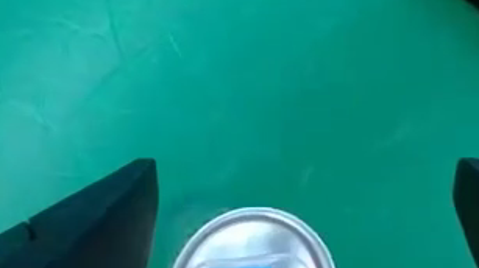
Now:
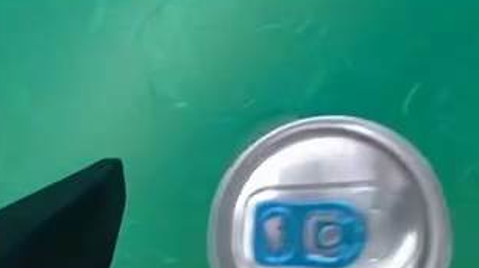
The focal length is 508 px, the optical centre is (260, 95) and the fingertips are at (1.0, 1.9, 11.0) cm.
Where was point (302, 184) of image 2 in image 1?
[234, 258]
